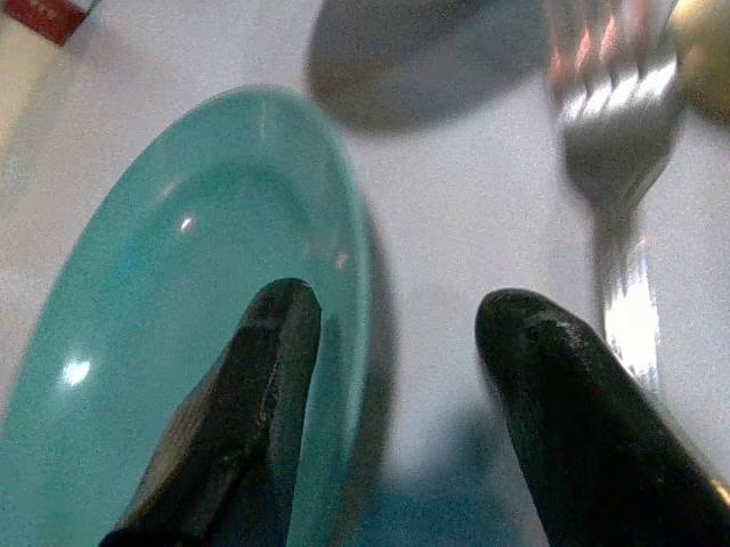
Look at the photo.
**Between the fork at [610, 172] and point [638, 26], how far is it?
1: 17 millimeters 2: 36 millimeters**
2

**Between point [410, 422] and point [439, 252], how far is it?
1: 63 millimeters 2: 45 millimeters 3: 32 millimeters 4: 22 millimeters**
2

**Between point [75, 407] and point [258, 455], how far is it?
1: 409 millimeters 2: 280 millimeters 3: 192 millimeters**
3

**Between point [17, 452] and point [95, 438], how far is it?
1: 29 millimeters 2: 20 millimeters 3: 14 millimeters 4: 42 millimeters**
4

